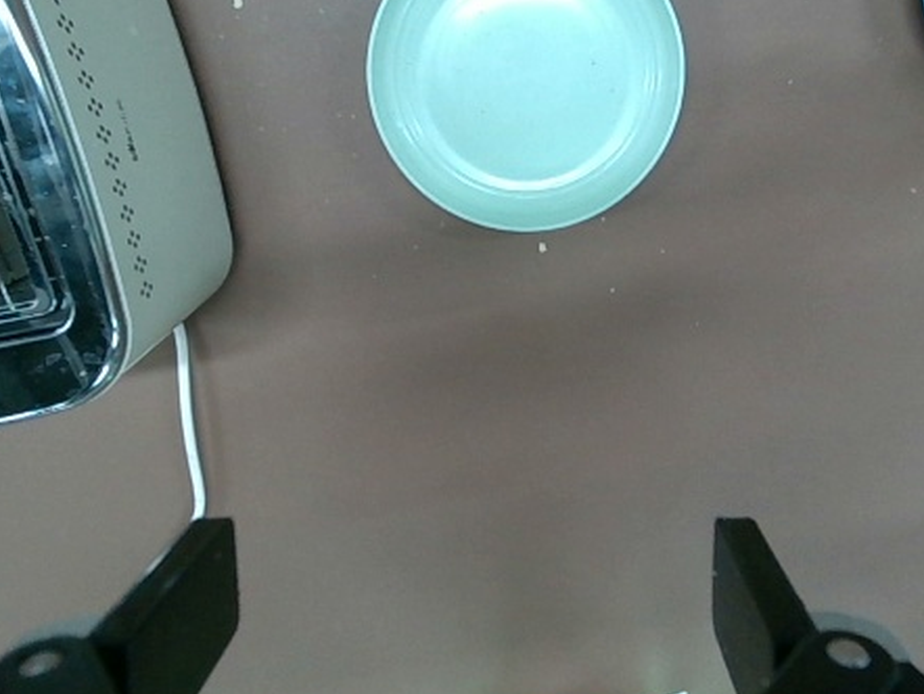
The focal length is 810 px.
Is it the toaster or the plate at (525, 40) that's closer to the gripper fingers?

The toaster.

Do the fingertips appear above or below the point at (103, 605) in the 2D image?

Above.

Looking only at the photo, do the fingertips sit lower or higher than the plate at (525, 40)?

Lower.

